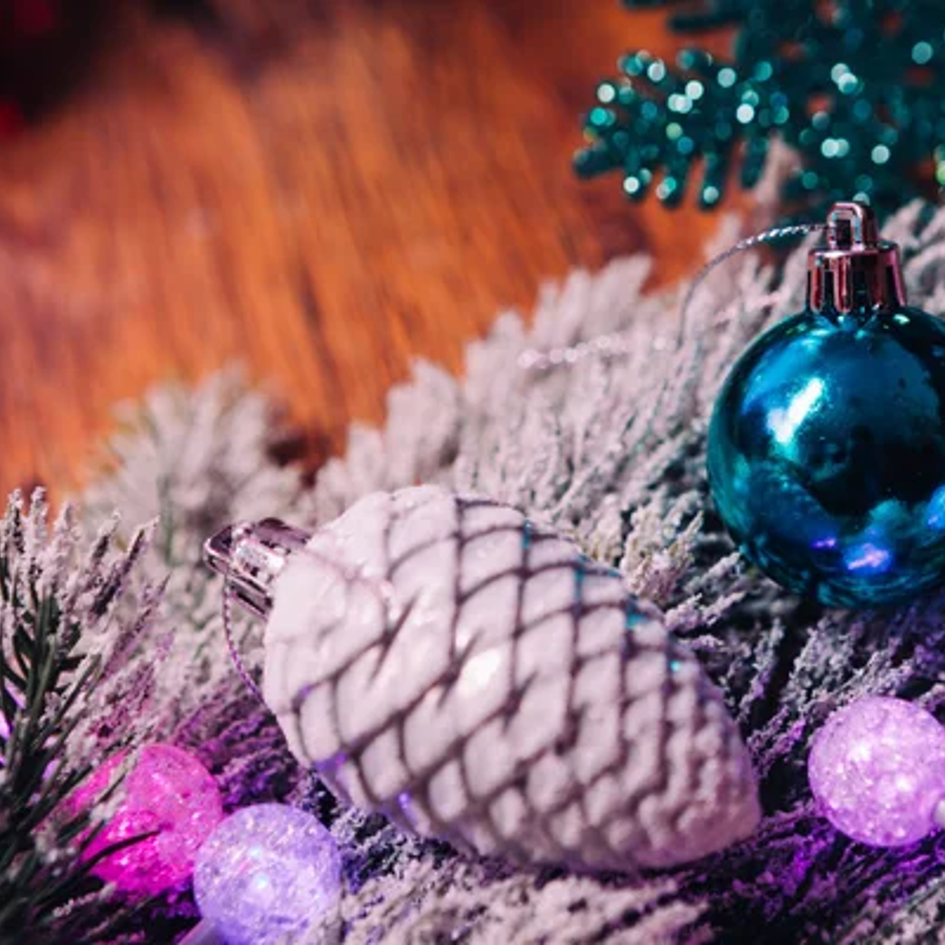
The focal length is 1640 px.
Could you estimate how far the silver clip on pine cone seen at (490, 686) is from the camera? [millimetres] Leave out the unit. 182
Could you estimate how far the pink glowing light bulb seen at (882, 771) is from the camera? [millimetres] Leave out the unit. 191
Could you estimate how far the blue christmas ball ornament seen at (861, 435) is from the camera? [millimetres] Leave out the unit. 208
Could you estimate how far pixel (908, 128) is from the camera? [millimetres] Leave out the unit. 294
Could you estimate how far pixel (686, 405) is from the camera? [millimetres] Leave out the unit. 241
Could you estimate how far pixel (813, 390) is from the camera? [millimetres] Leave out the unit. 211
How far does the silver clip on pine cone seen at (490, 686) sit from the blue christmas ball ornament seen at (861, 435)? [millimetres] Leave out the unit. 60
